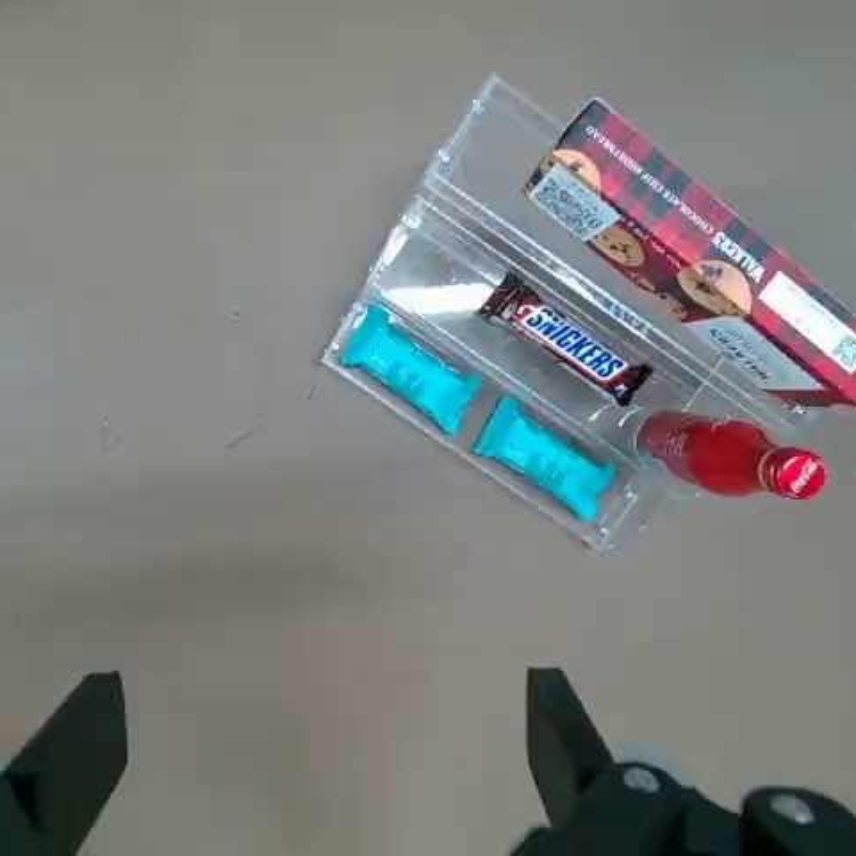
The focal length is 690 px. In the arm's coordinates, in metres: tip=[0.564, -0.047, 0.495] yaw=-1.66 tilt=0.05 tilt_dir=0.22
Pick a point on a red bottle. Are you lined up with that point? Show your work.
Red bottle: at (730, 459)
Going straight down, the gripper lands at: (370, 453)
Error right in the image ≈ 0.231 m
Error up in the image ≈ 0.015 m
Image right, in the arm's axes = (cos(yaw), sin(yaw)) = (cos(-1.66), sin(-1.66)) = (-0.089, -0.996)
Image up, in the arm's axes = (-sin(yaw), cos(yaw)) = (0.996, -0.089)
Move = error right · image right + error up · image up = 0.231 · (-0.089, -0.996) + 0.015 · (0.996, -0.089) = (-0.006, -0.231) m
Target = tip + move = (0.564, -0.047) + (-0.006, -0.231) = (0.558, -0.278) m
Distance to move = √((-0.006)² + (-0.231)²) = 0.231 m
Lined up (within 0.02 m)? 0.231 ≥ 0.02, so no
